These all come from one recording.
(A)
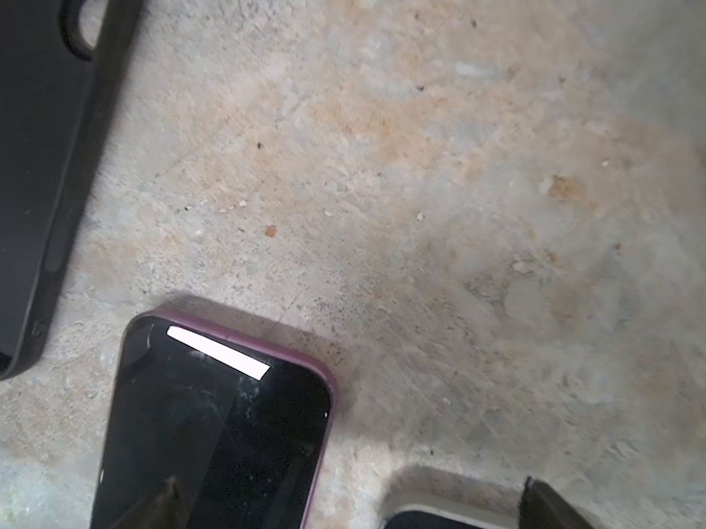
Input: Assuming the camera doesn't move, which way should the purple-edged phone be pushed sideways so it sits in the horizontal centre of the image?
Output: right
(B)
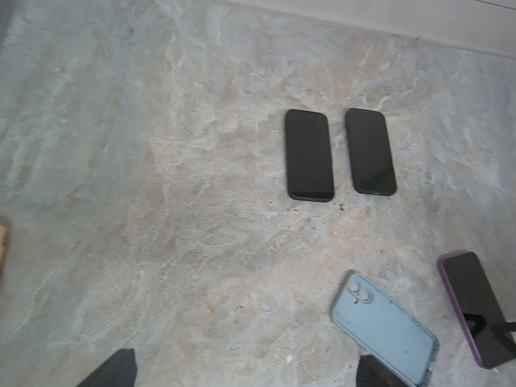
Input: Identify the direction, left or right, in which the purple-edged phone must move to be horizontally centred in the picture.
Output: left
